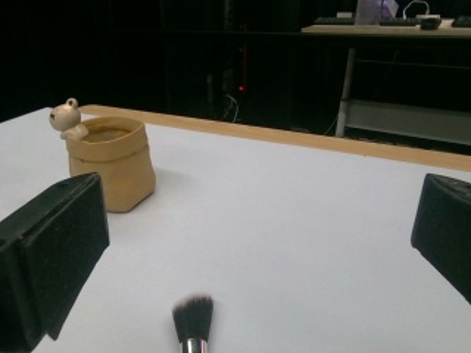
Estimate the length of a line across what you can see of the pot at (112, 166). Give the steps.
Physical span ~ 7.8 cm
Opposite edges: (69, 173), (149, 157)
Apparent span = sqrt((149 - 69)**2 + (173 - 157)**2) = 82 px
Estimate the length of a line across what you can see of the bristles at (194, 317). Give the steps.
Physical span ~ 2.3 cm
Opposite edges: (174, 319), (211, 317)
Apparent span = sqrt((211 - 174)**2 + (319 - 317)**2) = 37 px
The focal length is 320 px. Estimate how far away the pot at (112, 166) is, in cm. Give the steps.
Distance from the camera = focal length * physical span / apparent span = 320 * 7.8 / 82 = 30.4 cm
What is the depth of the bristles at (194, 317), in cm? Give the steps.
Distance from the camera = focal length * physical span / apparent span = 320 * 2.3 / 37 = 19.9 cm
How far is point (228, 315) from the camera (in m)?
0.211
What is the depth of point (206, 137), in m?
0.478
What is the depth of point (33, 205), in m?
0.070
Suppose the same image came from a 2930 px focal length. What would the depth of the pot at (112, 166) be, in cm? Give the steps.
Distance from the camera = focal length * physical span / apparent span = 2930 * 7.8 / 82 = 278.7 cm
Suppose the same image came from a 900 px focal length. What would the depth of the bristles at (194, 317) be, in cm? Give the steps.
Distance from the camera = focal length * physical span / apparent span = 900 * 2.3 / 37 = 55.9 cm
